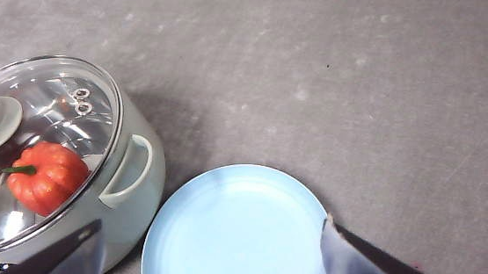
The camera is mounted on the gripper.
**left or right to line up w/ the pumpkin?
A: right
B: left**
B

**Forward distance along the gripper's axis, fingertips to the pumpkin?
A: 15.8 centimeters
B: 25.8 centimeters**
B

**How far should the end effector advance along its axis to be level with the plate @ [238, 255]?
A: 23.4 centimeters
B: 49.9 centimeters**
A

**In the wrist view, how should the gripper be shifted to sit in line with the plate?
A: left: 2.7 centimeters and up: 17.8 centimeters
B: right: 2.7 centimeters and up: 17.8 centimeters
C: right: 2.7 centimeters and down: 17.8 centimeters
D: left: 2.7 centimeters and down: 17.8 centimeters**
C

